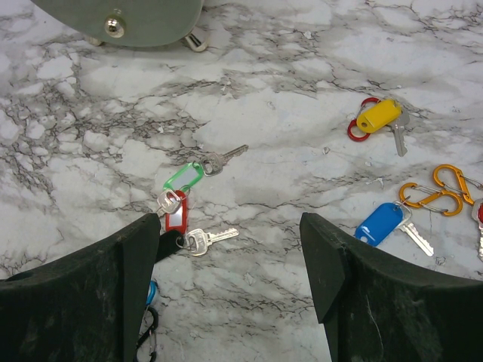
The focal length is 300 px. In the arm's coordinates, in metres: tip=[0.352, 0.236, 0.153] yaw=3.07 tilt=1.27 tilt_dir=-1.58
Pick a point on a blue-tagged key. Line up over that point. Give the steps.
Blue-tagged key: at (386, 218)
Spot straight below the gripper: (262, 256)
Offset right in the image ≈ 0.112 m
Offset up in the image ≈ 0.027 m
Image right, in the arm's axes = (cos(yaw), sin(yaw)) = (cos(3.07), sin(3.07)) = (-0.997, 0.072)
Image up, in the arm's axes = (-sin(yaw), cos(yaw)) = (-0.072, -0.997)
Move = offset right × image right + offset up × image up = 0.112 × (-0.997, 0.072) + 0.027 × (-0.072, -0.997) = (-0.114, -0.019) m
Target = tip + move = (0.352, 0.236) + (-0.114, -0.019) = (0.238, 0.217) m
Length of the move = √((-0.114)² + (-0.019)²) = 0.116 m
Lined up already (within 0.02 m)? 0.116 ≥ 0.02, so no
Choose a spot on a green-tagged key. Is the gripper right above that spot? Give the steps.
Green-tagged key: at (190, 173)
Spot straight below the gripper: (262, 256)
Offset right in the image ≈ -0.072 m
Offset up in the image ≈ 0.088 m
Image right, in the arm's axes = (cos(yaw), sin(yaw)) = (cos(3.07), sin(3.07)) = (-0.997, 0.072)
Image up, in the arm's axes = (-sin(yaw), cos(yaw)) = (-0.072, -0.997)
Move = offset right × image right + offset up × image up = -0.072 × (-0.997, 0.072) + 0.088 × (-0.072, -0.997) = (0.065, -0.093) m
Target = tip + move = (0.352, 0.236) + (0.065, -0.093) = (0.417, 0.143) m
Length of the move = √(0.065² + (-0.093)²) = 0.113 m
Lined up (within 0.02 m)? 0.113 ≥ 0.02, so no
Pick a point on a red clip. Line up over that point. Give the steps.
Red clip: at (371, 99)
Spot straight below the gripper: (262, 256)
Offset right in the image ≈ 0.120 m
Offset up in the image ≈ 0.150 m
Image right, in the arm's axes = (cos(yaw), sin(yaw)) = (cos(3.07), sin(3.07)) = (-0.997, 0.072)
Image up, in the arm's axes = (-sin(yaw), cos(yaw)) = (-0.072, -0.997)
Move = offset right × image right + offset up × image up = 0.120 × (-0.997, 0.072) + 0.150 × (-0.072, -0.997) = (-0.130, -0.141) m
Target = tip + move = (0.352, 0.236) + (-0.130, -0.141) = (0.222, 0.095) m
Length of the move = √((-0.130)² + (-0.141)²) = 0.192 m
Lined up already (within 0.02 m)? 0.192 ≥ 0.02, so no
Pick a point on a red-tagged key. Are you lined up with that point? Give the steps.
Red-tagged key: at (176, 222)
Spot straight below the gripper: (262, 256)
Offset right in the image ≈ -0.084 m
Offset up in the image ≈ 0.036 m
Image right, in the arm's axes = (cos(yaw), sin(yaw)) = (cos(3.07), sin(3.07)) = (-0.997, 0.072)
Image up, in the arm's axes = (-sin(yaw), cos(yaw)) = (-0.072, -0.997)
Move = offset right × image right + offset up × image up = -0.084 × (-0.997, 0.072) + 0.036 × (-0.072, -0.997) = (0.081, -0.042) m
Target = tip + move = (0.352, 0.236) + (0.081, -0.042) = (0.433, 0.194) m
Length of the move = √(0.081² + (-0.042)²) = 0.091 m
Lined up (within 0.02 m)? 0.091 ≥ 0.02, so no
